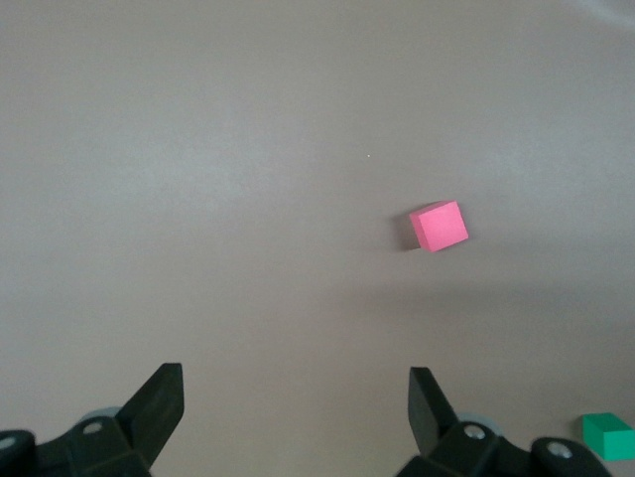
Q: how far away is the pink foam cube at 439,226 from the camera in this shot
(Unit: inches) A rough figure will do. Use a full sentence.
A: The pink foam cube at 439,226 sits 22 in from the camera.
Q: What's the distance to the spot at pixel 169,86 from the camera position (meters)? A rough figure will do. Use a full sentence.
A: The spot at pixel 169,86 sits 0.61 m from the camera.
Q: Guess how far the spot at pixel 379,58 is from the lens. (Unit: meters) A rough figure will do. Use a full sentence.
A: The range from the camera to the spot at pixel 379,58 is 0.60 m.
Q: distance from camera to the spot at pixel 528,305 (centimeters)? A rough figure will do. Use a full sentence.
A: Relative to the camera, the spot at pixel 528,305 sits at a depth of 64 cm.
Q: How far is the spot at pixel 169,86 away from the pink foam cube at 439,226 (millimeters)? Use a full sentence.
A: A straight line from the spot at pixel 169,86 to the pink foam cube at 439,226 would be 473 mm long.
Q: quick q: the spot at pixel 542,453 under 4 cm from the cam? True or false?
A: False
